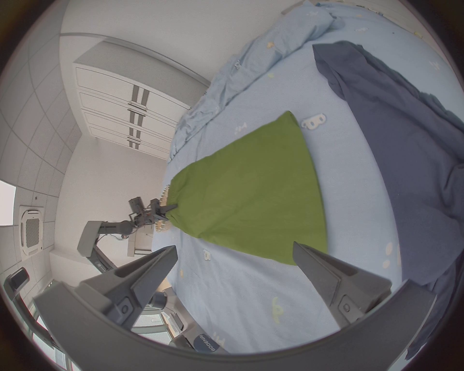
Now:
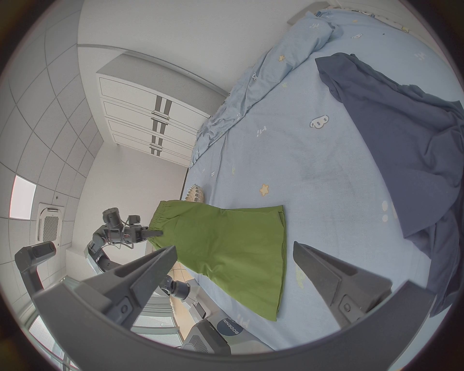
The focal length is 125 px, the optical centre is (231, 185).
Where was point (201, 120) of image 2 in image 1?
[181, 111]
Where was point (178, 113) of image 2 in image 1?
[156, 104]
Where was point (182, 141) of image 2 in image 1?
[161, 134]
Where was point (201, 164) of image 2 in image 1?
[178, 160]
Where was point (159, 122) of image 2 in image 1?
[136, 114]
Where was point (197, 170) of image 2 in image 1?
[174, 166]
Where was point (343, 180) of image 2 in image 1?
[341, 206]
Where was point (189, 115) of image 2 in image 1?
[168, 106]
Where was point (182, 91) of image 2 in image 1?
[162, 80]
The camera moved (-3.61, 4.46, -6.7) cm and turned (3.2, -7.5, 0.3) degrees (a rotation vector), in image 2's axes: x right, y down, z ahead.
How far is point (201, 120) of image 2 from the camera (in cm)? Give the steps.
In image 1: (181, 111)
Lens distortion: too large to triangulate
Estimated depth ~ 139.0 cm
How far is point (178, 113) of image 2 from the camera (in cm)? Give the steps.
In image 1: (156, 104)
Lens distortion: too large to triangulate
Estimated depth ~ 130.6 cm
